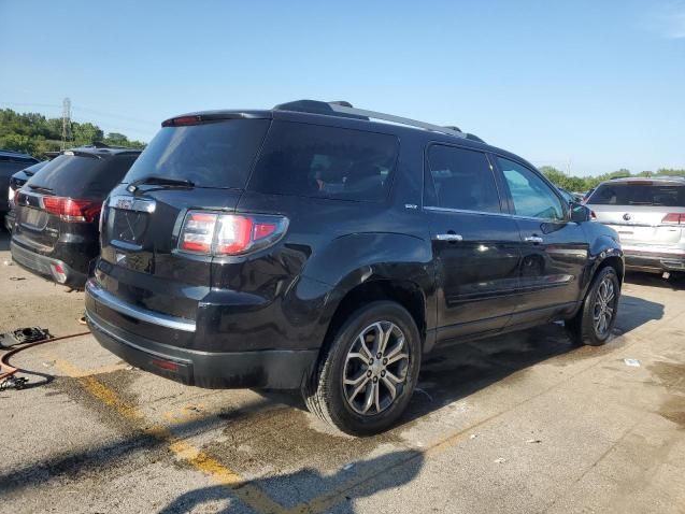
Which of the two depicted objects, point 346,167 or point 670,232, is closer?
point 346,167

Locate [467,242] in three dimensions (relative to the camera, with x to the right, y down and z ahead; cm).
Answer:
(85, -10, 383)

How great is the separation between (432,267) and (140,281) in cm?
175

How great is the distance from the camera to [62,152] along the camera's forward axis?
5856mm

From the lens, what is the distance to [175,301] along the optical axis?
9.22ft

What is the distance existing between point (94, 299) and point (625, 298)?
7.56 metres

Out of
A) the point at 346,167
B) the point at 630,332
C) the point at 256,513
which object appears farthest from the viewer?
the point at 630,332

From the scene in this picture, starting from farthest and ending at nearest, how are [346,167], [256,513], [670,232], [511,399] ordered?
[670,232] > [511,399] > [346,167] > [256,513]

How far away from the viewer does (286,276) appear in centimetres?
283

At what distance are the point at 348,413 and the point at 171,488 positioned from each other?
1.04 meters

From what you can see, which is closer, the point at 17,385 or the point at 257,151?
the point at 257,151

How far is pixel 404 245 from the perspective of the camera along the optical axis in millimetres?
3391

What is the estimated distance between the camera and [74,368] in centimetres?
418

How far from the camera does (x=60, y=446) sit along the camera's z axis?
118 inches

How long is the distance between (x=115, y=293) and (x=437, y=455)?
2051mm

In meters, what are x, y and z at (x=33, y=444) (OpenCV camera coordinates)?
(-1.66, 1.01, 3.01)

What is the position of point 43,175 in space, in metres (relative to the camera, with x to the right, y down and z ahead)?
(-2.92, -0.79, 5.48)

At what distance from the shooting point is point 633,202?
29.4 feet

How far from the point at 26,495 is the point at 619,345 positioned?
539cm

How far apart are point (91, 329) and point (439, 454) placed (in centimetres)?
219

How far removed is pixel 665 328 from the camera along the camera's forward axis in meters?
6.58

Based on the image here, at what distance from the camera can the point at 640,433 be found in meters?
3.64

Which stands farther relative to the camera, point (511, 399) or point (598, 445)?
point (511, 399)
